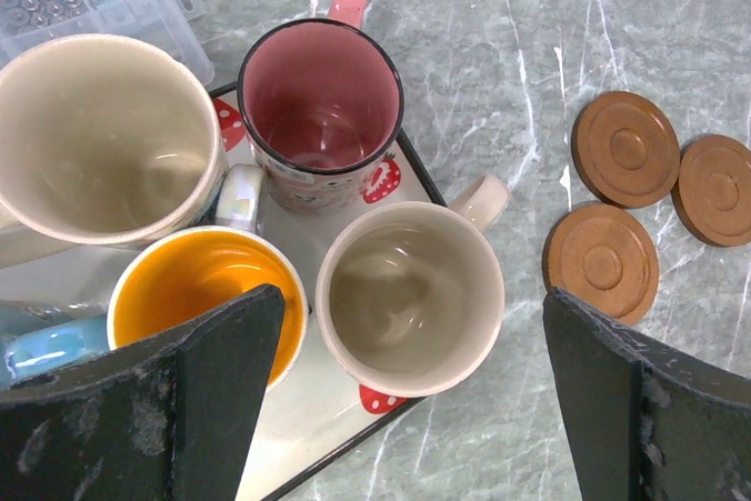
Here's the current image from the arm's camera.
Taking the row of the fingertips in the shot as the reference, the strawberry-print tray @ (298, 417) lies below it.
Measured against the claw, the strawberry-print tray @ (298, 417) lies left.
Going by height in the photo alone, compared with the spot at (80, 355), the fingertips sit higher.
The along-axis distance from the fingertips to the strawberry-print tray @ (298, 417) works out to 0.03 m.
